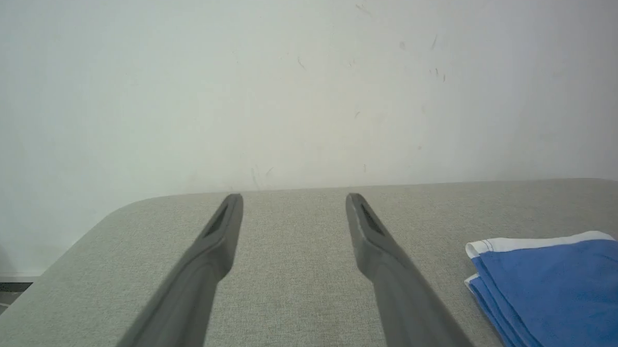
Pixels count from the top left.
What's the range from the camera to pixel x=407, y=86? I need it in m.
0.547 m.
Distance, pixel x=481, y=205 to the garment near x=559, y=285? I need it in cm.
20.6 cm.
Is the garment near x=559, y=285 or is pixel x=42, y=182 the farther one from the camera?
Pixel x=42, y=182.
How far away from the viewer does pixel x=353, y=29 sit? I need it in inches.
19.6 in.
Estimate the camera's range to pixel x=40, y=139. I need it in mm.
546 mm.
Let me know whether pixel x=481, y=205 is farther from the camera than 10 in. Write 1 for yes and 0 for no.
1
